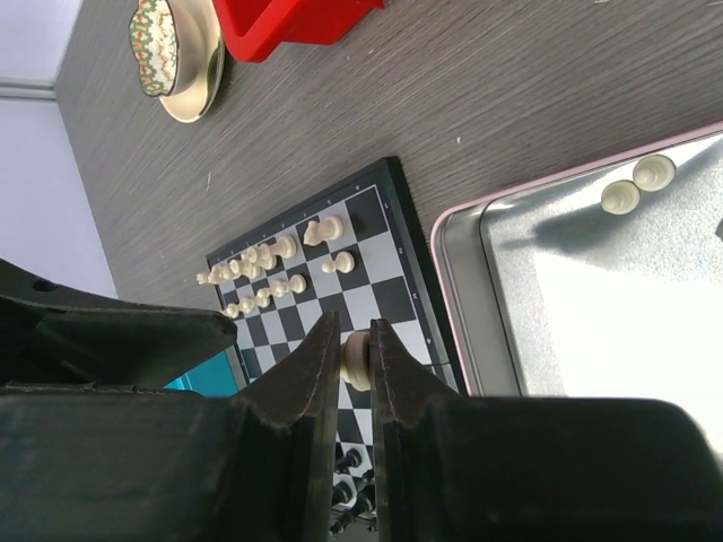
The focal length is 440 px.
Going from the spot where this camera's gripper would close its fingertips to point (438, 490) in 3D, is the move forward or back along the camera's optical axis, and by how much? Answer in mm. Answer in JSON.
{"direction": "back", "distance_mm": 112}

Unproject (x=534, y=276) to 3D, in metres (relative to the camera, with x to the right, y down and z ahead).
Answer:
(0.097, 0.003, 0.249)

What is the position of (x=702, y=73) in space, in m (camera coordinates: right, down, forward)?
(0.142, -0.083, 0.184)

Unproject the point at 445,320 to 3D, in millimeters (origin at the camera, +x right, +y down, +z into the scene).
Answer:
(55, 33, 295)

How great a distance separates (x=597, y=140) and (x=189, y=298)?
50.8cm

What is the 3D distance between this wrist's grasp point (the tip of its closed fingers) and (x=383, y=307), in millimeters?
169

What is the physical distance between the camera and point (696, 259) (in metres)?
0.196

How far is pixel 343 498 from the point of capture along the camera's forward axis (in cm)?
39.6

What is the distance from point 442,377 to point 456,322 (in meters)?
0.077

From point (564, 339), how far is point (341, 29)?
0.792 feet

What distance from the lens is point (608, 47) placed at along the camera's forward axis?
20.4 centimetres

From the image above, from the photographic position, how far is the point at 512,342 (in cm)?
26.7

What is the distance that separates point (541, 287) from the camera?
0.248 m

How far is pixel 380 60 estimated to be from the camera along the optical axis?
0.962 feet

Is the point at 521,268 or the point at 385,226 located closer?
the point at 521,268

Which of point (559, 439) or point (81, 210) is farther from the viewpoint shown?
point (81, 210)

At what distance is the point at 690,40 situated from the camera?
0.605ft

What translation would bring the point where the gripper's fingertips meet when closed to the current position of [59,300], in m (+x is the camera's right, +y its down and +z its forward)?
(-0.119, -0.006, 0.027)

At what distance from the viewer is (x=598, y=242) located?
0.732ft

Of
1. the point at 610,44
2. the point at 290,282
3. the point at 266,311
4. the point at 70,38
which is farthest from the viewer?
the point at 70,38

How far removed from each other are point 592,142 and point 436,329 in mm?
142

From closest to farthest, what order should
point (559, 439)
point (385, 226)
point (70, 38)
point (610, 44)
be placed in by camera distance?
1. point (559, 439)
2. point (610, 44)
3. point (385, 226)
4. point (70, 38)

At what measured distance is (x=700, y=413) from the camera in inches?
8.20

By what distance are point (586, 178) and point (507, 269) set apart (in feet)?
0.217

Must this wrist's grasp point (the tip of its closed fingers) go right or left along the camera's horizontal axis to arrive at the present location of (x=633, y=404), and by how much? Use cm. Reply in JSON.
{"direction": "right", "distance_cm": 2.4}

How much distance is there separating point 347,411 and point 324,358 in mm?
290

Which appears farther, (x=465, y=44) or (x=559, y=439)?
(x=465, y=44)
